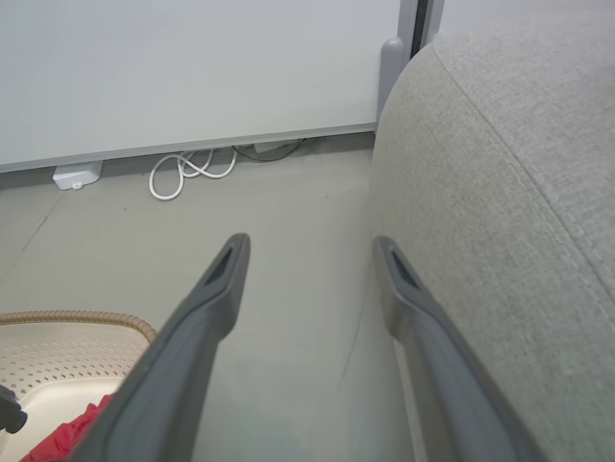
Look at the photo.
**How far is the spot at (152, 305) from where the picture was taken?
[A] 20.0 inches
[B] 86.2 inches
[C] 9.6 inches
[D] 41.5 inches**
[A] 20.0 inches

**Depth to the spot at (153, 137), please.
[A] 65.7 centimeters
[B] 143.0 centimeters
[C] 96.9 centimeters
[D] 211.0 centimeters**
[A] 65.7 centimeters

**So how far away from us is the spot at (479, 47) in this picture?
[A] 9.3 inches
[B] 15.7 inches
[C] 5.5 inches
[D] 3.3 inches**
[A] 9.3 inches

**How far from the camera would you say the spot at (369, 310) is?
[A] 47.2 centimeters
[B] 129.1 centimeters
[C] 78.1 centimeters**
[A] 47.2 centimeters

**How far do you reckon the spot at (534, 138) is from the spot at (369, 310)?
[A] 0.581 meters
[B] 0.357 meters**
[B] 0.357 meters

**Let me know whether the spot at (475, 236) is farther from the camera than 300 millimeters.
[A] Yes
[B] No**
[B] No

